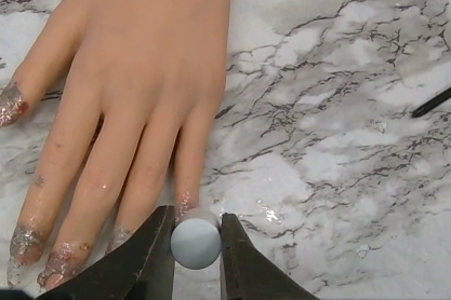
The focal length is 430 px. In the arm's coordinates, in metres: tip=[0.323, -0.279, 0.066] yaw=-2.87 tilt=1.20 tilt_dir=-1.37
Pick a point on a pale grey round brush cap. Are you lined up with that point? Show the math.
Pale grey round brush cap: pixel (196, 244)
Spot straight below the gripper: (194, 224)
Error right in the image ≈ -0.002 m
Error up in the image ≈ -0.010 m
Image right, in the arm's axes = (cos(yaw), sin(yaw)) = (cos(-2.87), sin(-2.87)) = (-0.963, -0.268)
Image up, in the arm's axes = (-sin(yaw), cos(yaw)) = (0.268, -0.963)
Move = error right × image right + error up × image up = -0.002 × (-0.963, -0.268) + (-0.010) × (0.268, -0.963) = (-0.001, 0.010) m
Target = tip + move = (0.323, -0.279) + (-0.001, 0.010) = (0.322, -0.269) m
Length of the move = √((-0.001)² + 0.010²) = 0.010 m
Lined up (within 0.02 m)? 0.010 < 0.02, so yes
